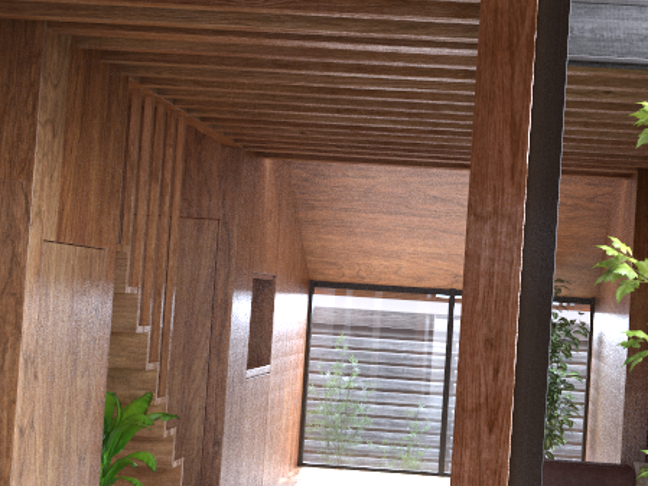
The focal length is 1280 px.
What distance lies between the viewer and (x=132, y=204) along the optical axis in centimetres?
577

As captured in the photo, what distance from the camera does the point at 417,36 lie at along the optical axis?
13.7 ft

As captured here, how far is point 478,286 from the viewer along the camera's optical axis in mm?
2211

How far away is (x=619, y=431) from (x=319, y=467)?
12.0 feet

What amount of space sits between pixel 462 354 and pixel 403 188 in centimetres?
734

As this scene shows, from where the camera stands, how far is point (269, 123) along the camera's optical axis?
6723 millimetres

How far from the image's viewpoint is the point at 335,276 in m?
10.7

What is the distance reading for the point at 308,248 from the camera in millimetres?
10382

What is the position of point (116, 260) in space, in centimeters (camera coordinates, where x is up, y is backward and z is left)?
(-8, -564, 89)

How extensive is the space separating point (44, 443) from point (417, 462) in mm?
6214

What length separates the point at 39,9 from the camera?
4.36 meters

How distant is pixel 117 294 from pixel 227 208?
206cm

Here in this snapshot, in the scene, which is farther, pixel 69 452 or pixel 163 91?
pixel 163 91

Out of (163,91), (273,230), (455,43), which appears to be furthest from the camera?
(273,230)

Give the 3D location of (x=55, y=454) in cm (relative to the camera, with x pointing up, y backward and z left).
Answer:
(-79, -488, 100)

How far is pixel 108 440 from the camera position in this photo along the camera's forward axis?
5737 millimetres

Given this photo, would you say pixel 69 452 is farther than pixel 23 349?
Yes

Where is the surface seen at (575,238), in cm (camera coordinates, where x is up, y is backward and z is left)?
(3, -977, -194)

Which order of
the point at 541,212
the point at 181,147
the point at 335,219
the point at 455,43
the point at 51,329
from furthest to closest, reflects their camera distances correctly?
1. the point at 335,219
2. the point at 181,147
3. the point at 51,329
4. the point at 455,43
5. the point at 541,212

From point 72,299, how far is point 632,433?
12.5 feet

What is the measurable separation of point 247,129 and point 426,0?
10.5ft

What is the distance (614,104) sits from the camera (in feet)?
17.6

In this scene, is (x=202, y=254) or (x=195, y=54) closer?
(x=195, y=54)
